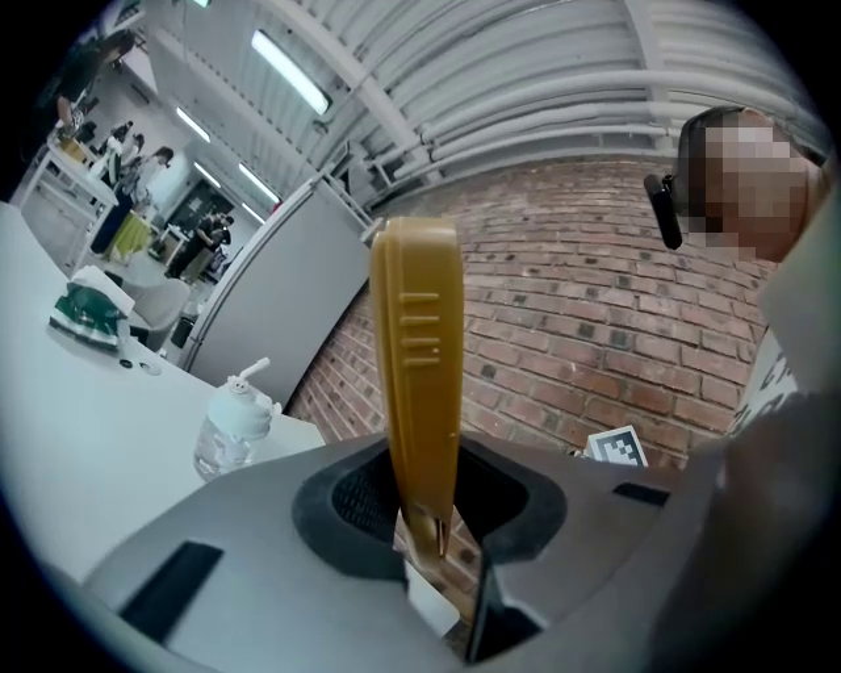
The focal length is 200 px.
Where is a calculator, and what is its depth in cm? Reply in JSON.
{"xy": [417, 354], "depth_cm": 6.5}
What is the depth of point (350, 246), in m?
0.924
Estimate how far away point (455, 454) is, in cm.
7.7
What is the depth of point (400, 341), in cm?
6.4
